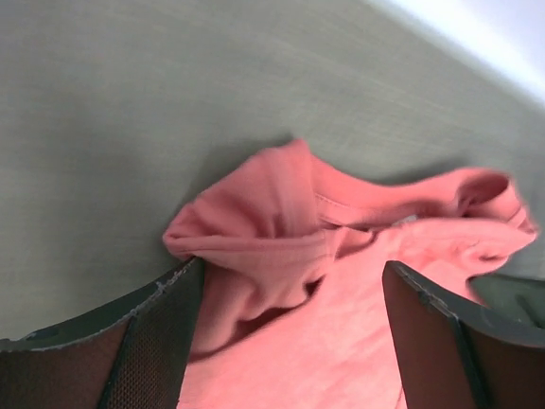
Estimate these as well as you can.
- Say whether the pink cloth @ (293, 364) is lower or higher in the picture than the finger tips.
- lower
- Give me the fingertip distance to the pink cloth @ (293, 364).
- approximately 6.4 centimeters
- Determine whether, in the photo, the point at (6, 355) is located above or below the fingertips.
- below
